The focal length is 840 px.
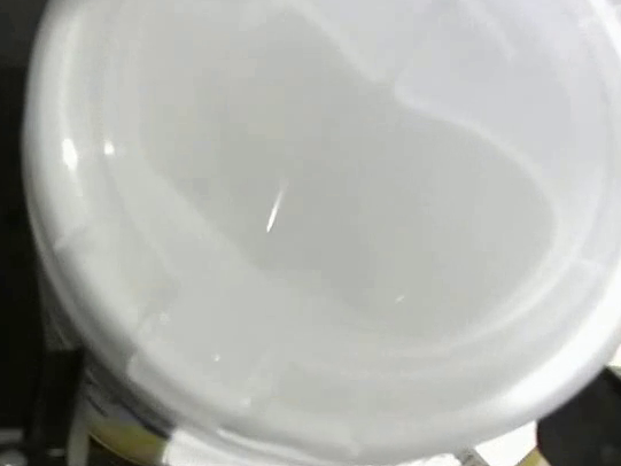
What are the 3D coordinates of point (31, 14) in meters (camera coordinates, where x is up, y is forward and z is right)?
(0.086, 0.323, -0.109)

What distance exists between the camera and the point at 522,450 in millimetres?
373

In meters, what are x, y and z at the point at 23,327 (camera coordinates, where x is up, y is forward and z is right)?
(-0.039, 0.332, -0.118)

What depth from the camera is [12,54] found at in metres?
0.322

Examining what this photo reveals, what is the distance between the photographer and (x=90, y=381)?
14.1cm

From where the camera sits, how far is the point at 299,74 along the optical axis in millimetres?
140

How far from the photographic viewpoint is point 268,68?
13.9cm

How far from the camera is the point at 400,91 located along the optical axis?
0.142 meters

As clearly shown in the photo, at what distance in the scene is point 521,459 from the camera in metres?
0.375

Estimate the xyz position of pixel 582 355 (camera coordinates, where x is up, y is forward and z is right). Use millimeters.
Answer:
(-20, 142, 42)

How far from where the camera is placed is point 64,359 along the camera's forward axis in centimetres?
14.2

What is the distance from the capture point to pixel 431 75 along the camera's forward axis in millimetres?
143
